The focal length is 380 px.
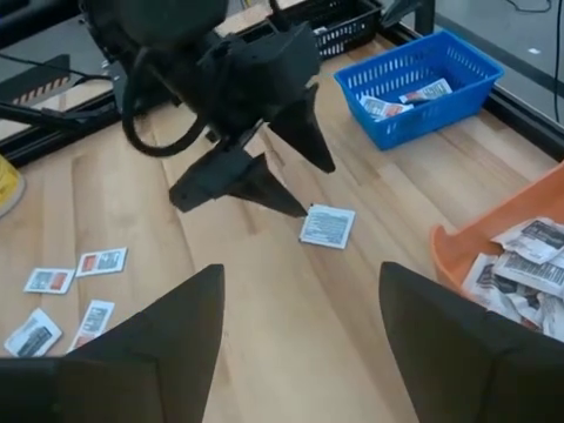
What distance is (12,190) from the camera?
0.538 m

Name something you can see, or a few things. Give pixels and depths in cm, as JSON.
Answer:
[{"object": "lone packet", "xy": [328, 226], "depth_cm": 40.6}]

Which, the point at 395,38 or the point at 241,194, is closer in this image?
the point at 241,194

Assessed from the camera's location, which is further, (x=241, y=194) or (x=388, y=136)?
(x=388, y=136)

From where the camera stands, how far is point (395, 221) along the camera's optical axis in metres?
0.394

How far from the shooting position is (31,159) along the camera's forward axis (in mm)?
599

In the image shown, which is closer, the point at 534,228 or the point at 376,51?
the point at 534,228

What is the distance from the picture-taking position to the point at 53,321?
0.409 meters

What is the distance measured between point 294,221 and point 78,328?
0.259m

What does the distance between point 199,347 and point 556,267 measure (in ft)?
1.079

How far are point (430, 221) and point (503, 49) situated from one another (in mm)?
1833

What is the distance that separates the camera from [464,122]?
17.83 inches

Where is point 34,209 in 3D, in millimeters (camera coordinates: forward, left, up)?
(532, 356, 2)

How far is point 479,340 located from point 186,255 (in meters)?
0.389

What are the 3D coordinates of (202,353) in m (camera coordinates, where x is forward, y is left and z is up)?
(0.079, 0.017, -0.030)

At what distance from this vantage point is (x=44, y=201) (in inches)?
21.18

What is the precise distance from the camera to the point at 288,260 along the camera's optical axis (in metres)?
0.393

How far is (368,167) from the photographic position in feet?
1.459
